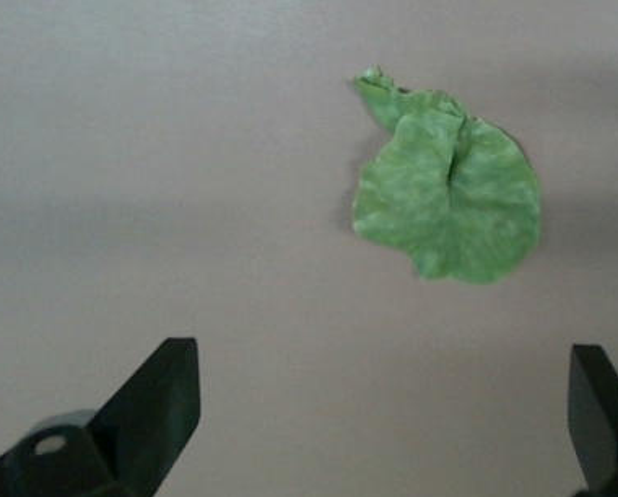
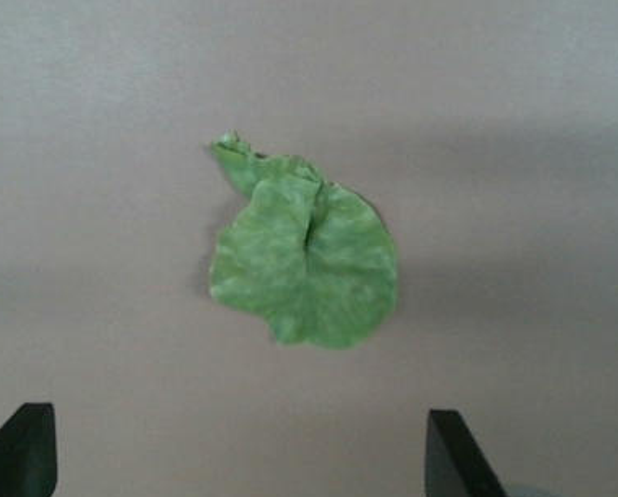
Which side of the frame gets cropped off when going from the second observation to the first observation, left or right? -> right
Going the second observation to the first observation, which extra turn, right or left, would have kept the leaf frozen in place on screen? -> right
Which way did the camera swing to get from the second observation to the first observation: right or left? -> left
